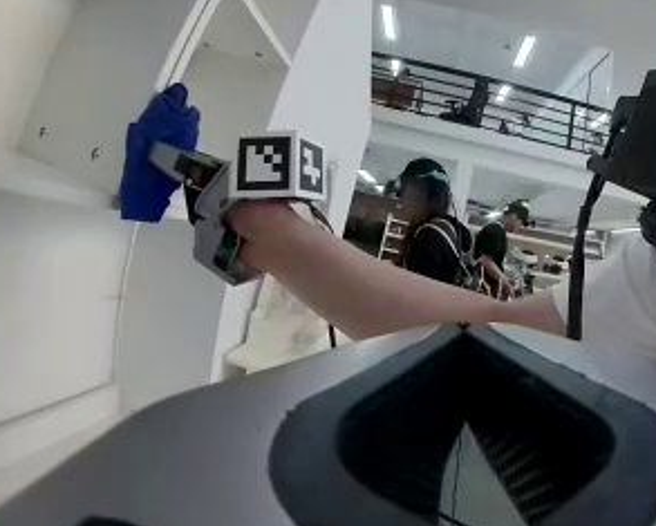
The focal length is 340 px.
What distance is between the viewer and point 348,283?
0.349 metres

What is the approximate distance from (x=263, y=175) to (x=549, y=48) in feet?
19.084

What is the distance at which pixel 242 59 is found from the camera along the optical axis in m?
0.639

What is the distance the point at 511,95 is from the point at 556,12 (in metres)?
1.570

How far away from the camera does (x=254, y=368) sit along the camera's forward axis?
1.302 m

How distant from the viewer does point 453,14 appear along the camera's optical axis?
407.6cm

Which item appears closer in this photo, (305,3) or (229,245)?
(229,245)

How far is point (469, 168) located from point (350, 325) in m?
4.502

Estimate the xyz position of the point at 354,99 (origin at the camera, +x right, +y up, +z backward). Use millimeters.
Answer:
(114, 967, -1909)

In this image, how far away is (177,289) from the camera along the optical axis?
72.1 centimetres

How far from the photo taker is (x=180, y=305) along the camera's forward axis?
723 mm

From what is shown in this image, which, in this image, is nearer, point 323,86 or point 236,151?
point 236,151

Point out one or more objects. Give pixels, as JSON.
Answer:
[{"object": "cloth", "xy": [144, 189]}]

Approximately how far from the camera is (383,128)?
4.488 m

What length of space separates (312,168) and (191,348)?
52.3 centimetres

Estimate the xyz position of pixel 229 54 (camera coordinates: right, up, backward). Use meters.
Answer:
(-0.232, 0.405, -0.646)

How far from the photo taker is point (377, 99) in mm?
4640

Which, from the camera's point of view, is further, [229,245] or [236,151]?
[229,245]
